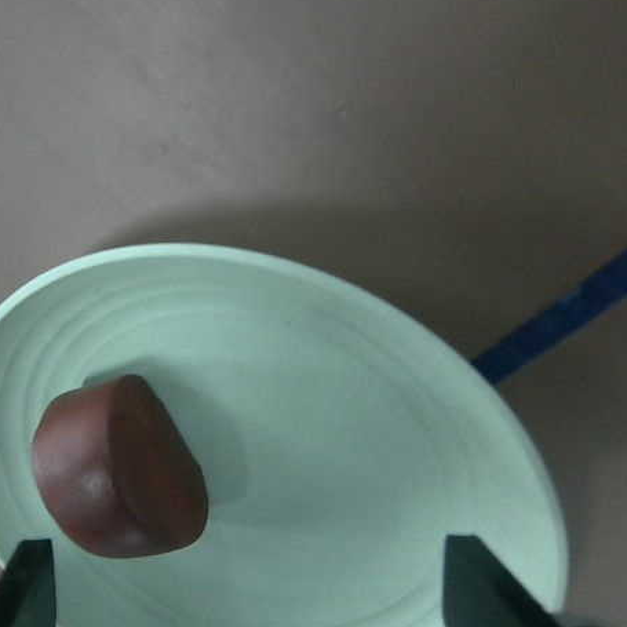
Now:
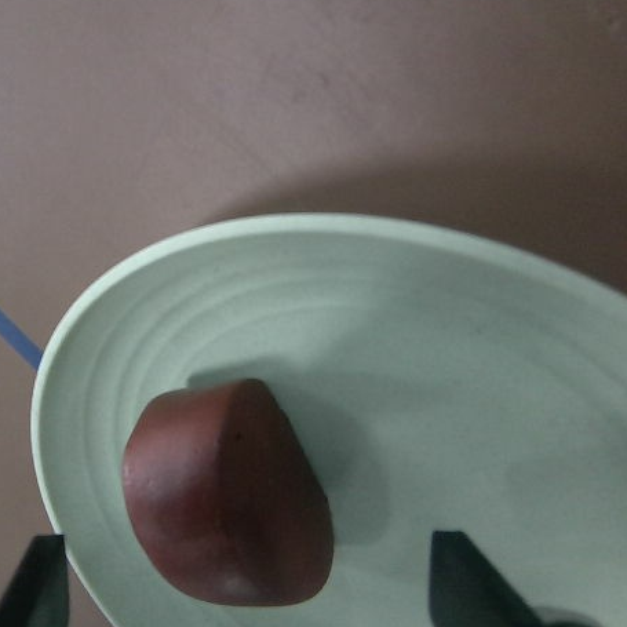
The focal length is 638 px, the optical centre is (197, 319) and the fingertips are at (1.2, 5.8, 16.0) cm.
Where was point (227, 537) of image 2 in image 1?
[121, 500]
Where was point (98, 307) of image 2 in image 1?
[2, 328]
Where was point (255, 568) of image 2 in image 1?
[145, 519]
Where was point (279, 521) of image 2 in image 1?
[160, 481]
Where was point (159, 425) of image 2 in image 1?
[58, 416]
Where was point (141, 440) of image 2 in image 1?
[45, 429]
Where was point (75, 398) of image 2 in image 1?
out of view
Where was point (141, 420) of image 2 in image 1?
[44, 416]
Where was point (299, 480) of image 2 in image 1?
[175, 449]
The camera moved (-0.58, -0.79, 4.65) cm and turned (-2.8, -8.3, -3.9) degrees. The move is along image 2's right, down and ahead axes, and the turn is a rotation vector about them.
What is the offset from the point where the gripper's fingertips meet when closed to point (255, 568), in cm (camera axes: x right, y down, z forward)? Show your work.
Same point in image 1: (145, 519)
Lens distortion: small
Without the rotation = (145, 519) rotated by (2.8, 8.3, 3.9) degrees = (225, 484)
Disparity in y = 484 - 568 = -84 px
Pixels from centre = 484 - 319 = 165 px
Depth = (focal length · move down - pixels from centre · move ahead) / disparity = (638 · (-0.79) - 165 · 4.65) / (-84) = (-504.02 - 767.25) / (-84) = -1271.27 / (-84) = 15.1 cm
Right of the camera = (x - centre x) · depth / focal length = (255 - 197) · 15.1 / 638 = 1.4 cm
Down from the camera = (y - centre y) · depth / focal length = (568 - 319) · 15.1 / 638 = 5.9 cm
From the fingertips = (right, down, depth) - fingertips = (1.4, 5.9, 15.1) - (1.2, 5.8, 16.0) = (0.2, 0.1, -0.9) cm
Would the fingertips close on that exact spot? yes
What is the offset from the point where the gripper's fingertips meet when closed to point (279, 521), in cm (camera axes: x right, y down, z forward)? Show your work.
Same point in image 1: (160, 481)
Lens distortion: small
Without the rotation = (160, 481) rotated by (2.8, 8.3, 3.9) degrees = (243, 449)
Disparity in y = 449 - 521 = -72 px
Pixels from centre = 449 - 319 = 130 px
Depth = (focal length · move down - pixels from centre · move ahead) / disparity = (638 · (-0.79) - 130 · 4.65) / (-72) = (-504.02 - 604.5) / (-72) = -1108.52 / (-72) = 15.4 cm
Right of the camera = (x - centre x) · depth / focal length = (279 - 197) · 15.4 / 638 = 2.0 cm
Down from the camera = (y - centre y) · depth / focal length = (521 - 319) · 15.4 / 638 = 4.9 cm
From the fingertips = (right, down, depth) - fingertips = (2.0, 4.9, 15.4) - (1.2, 5.8, 16.0) = (0.8, -0.9, -0.6) cm
Would the fingertips close on that exact spot? maybe
